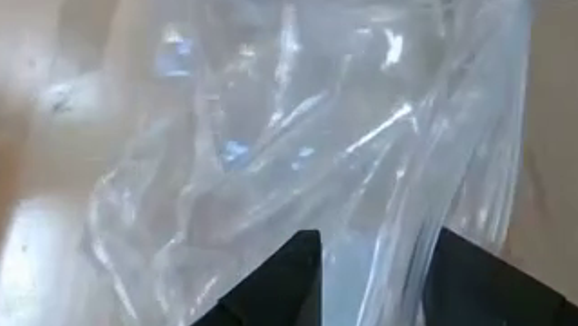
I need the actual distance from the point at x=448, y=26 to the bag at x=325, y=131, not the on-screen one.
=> 0.055 meters
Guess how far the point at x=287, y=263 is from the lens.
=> 0.087 meters
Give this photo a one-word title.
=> Plastic
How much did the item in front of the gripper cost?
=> Can't tell from the photo.
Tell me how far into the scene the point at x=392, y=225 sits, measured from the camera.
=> 0.176 meters
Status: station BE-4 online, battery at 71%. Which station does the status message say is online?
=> The station that is online is BE-4.
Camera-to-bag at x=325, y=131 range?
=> 0.203 meters
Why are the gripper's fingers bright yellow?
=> The gripper's fingers are black, not yellow.
